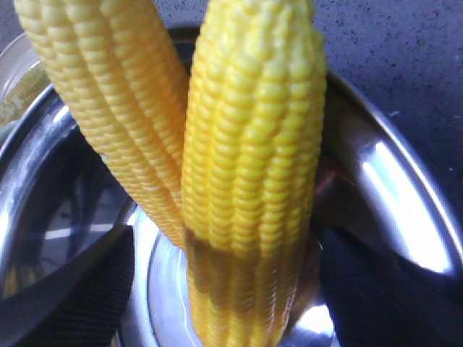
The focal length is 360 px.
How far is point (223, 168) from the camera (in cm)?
9.7
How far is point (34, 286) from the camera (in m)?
0.079
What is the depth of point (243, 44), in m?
0.080
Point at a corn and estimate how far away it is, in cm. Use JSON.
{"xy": [256, 99], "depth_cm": 8.3}
